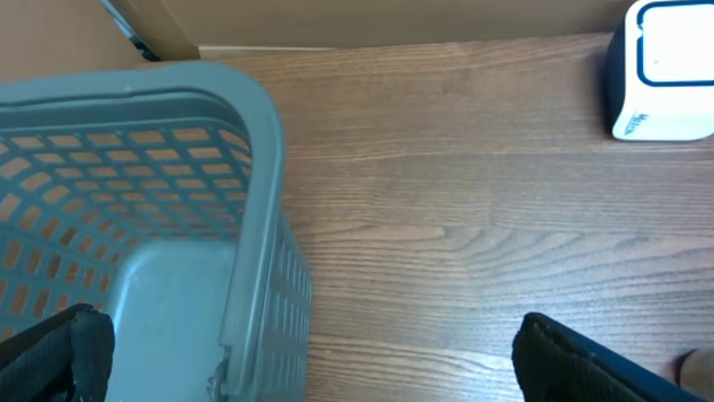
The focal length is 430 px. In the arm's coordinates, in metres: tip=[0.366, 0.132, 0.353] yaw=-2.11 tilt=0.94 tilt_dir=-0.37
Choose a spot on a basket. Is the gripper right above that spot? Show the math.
Basket: at (255, 205)
Spot straight below the gripper: (390, 380)
Gap right in the picture: about -0.044 m
Gap up in the picture: about 0.068 m
Picture right, in the arm's axes = (cos(yaw), sin(yaw)) = (cos(-2.11), sin(-2.11)) = (-0.513, -0.858)
Picture up, in the arm's axes = (-sin(yaw), cos(yaw)) = (0.858, -0.513)
Move = gap right * picture right + gap up * picture up = -0.044 * (-0.513, -0.858) + 0.068 * (0.858, -0.513) = (0.081, 0.003) m
New position = tip + move = (0.366, 0.132) + (0.081, 0.003) = (0.447, 0.135) m
Distance to move = sqrt(0.081^2 + 0.003^2) = 0.081 m
Lined up (within 0.02 m)? 0.081 >= 0.02, so no
